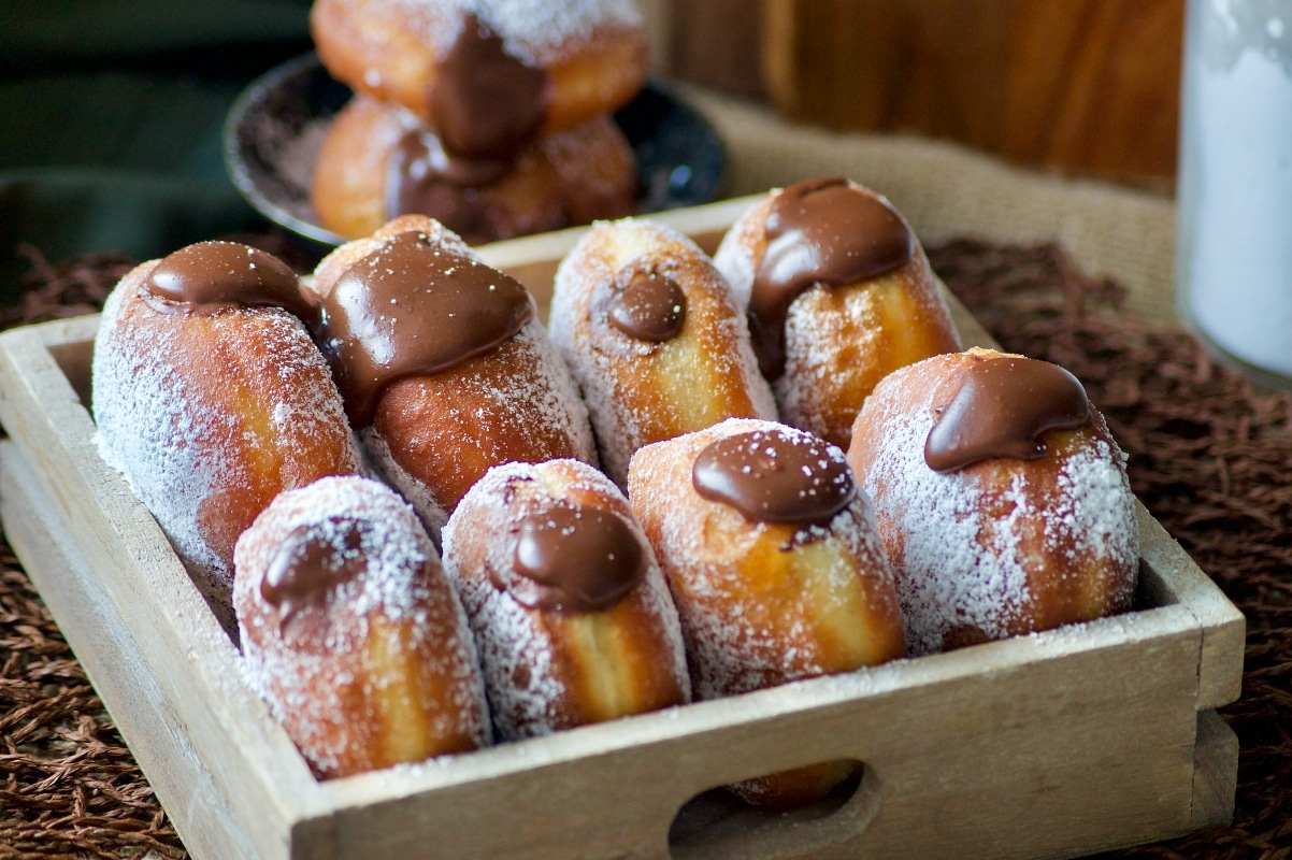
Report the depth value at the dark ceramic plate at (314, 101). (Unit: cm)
87.6 centimetres
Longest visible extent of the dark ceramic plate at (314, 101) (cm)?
18.0 centimetres
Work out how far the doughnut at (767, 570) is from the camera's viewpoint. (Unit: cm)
50.4 centimetres
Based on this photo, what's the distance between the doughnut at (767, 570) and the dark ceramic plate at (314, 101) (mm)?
428 millimetres
